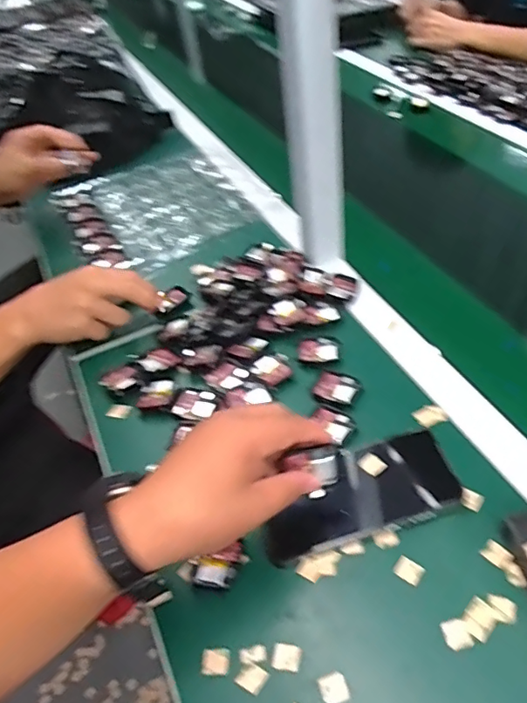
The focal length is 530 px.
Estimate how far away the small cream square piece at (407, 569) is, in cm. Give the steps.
Opposite edges: (394, 563), (421, 579)
True size ≈ 2.3 cm
Size in pixels = √((421 - 394)² + (579 - 563)²) = 31 px
Distance = focal length · true size / size in pixels = 530 · 2.3 / 31 = 39.3 cm
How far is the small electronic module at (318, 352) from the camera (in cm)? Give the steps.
Opposite edges: (296, 350), (339, 349)
True size ≈ 4.5 cm
Size in pixels = √((339 - 296)² + (350 - 349)²) = 43 px
Distance = focal length · true size / size in pixels = 530 · 4.5 / 43 = 55.5 cm
